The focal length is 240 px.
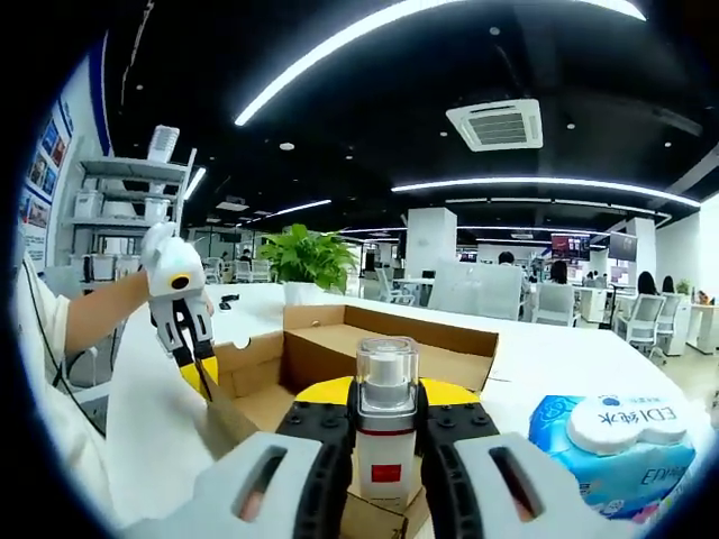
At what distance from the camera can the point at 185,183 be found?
5.323 feet

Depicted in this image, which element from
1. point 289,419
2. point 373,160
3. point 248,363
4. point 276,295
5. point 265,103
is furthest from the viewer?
point 373,160

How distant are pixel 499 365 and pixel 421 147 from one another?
3163mm

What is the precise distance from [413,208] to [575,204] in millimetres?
3775

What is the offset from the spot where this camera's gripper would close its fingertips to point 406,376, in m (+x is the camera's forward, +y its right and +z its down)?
(-0.026, 0.001, -0.008)

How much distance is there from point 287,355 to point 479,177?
403.5 centimetres

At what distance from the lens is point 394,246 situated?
16.885 feet

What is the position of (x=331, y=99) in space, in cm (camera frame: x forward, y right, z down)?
(201.6, -50.8, -189.7)

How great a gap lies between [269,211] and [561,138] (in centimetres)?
568.4

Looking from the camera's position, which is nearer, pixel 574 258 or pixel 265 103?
pixel 265 103

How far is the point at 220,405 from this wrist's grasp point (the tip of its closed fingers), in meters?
0.20

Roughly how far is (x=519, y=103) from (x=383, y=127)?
5.468ft

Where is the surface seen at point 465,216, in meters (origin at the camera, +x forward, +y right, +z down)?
(5.202, 2.047, -1.365)

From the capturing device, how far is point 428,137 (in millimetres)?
2646

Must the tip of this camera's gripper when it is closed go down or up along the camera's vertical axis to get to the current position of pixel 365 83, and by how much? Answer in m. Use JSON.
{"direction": "up", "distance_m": 1.936}

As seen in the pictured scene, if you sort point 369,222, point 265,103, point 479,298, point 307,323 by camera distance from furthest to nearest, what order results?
point 369,222, point 265,103, point 479,298, point 307,323

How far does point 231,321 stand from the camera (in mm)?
649

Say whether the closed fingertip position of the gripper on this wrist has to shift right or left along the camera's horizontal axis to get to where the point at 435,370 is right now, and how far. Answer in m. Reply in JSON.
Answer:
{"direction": "right", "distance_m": 0.053}

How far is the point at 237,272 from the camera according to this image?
15.068 feet

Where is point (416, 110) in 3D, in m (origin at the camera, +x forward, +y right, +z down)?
(2.145, 0.415, -1.815)

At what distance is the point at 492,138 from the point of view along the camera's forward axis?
2135 mm

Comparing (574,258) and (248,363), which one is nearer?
(248,363)

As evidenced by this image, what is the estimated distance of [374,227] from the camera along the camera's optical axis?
16.980 ft

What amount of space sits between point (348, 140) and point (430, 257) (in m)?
2.97

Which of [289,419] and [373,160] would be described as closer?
[289,419]

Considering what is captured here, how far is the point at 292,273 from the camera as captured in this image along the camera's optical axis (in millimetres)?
770

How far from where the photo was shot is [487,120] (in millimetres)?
1847
